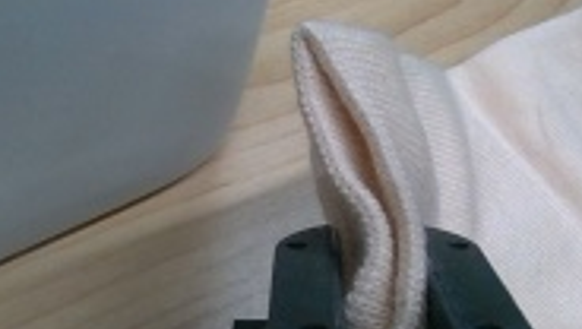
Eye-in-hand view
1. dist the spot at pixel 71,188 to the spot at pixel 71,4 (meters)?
0.048 meters.
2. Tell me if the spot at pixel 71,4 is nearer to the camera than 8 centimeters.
No.
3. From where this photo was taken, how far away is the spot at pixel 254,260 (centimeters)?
16.3 centimeters.
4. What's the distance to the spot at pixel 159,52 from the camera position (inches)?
5.0 inches.
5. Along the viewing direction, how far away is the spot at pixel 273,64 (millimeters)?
211 millimeters.
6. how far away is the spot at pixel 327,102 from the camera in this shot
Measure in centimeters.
10.3 centimeters.
